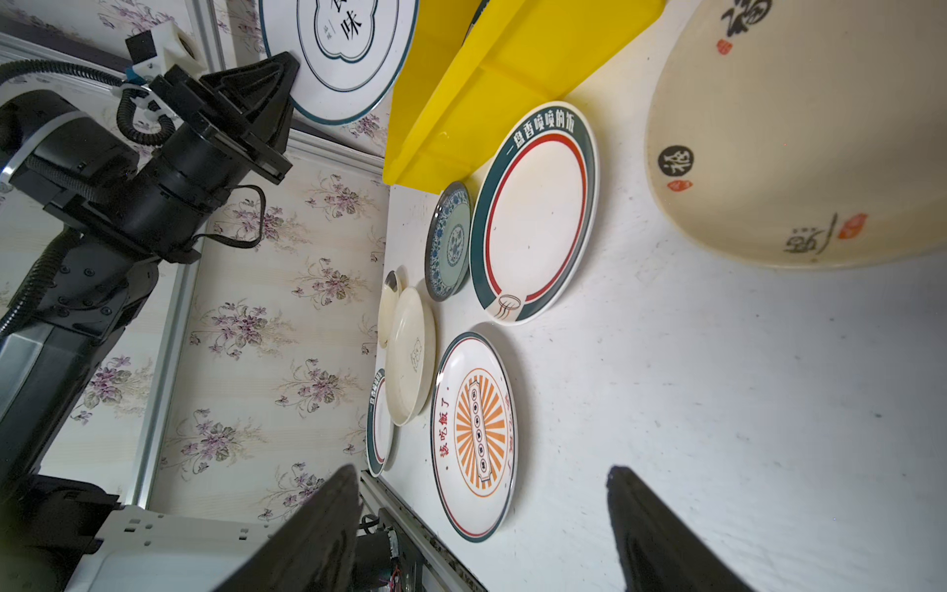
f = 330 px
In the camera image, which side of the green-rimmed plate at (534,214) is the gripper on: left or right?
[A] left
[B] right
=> [A]
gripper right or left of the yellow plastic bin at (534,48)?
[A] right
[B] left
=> [B]
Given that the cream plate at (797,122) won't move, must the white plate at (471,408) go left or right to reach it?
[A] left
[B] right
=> [B]
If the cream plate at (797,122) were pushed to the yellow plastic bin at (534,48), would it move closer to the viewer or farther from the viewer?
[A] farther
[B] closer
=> [A]
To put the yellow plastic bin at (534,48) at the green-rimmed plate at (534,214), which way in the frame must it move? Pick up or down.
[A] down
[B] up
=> [A]
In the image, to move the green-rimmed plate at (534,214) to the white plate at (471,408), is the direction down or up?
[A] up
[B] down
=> [B]
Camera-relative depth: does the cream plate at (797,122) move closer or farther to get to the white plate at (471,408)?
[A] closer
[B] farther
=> [B]
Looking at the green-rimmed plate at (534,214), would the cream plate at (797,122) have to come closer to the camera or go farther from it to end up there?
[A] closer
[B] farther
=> [B]
